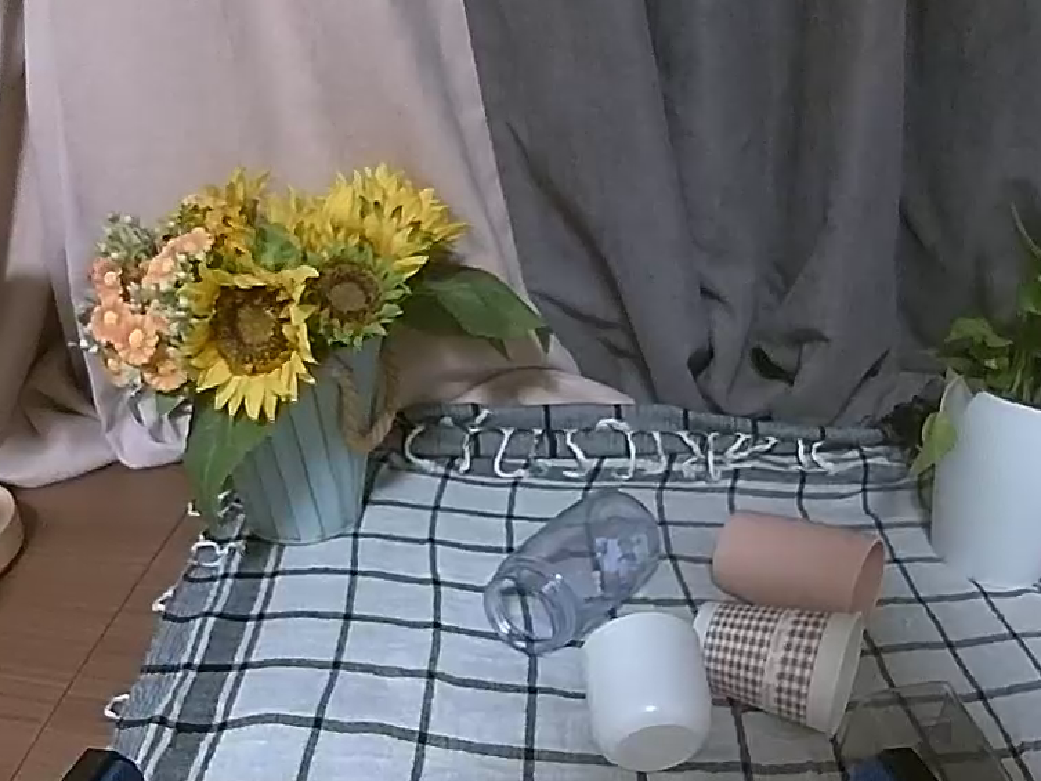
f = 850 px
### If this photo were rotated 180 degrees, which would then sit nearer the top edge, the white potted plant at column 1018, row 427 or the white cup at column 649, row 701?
the white cup

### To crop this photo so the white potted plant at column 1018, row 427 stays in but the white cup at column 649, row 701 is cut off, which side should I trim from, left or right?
left

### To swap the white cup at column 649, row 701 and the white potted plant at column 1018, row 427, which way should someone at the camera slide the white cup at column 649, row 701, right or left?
right

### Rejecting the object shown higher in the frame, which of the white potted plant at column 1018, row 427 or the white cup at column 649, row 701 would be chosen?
the white cup

